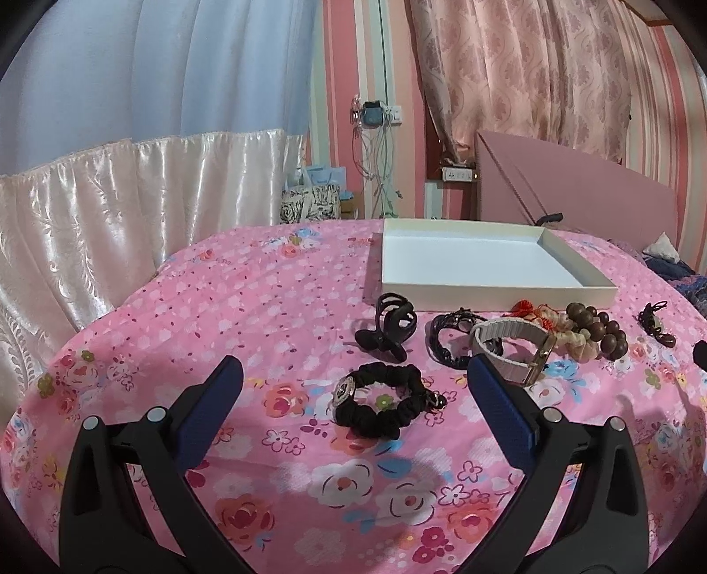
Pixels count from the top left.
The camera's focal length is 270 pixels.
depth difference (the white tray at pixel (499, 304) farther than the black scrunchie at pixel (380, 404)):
8.2 centimeters
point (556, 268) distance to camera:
35.4 centimeters
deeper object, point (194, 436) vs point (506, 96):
Point (506, 96)
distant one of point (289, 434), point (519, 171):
Point (519, 171)
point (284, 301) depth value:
30.8 centimeters
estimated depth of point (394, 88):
99.4 centimeters
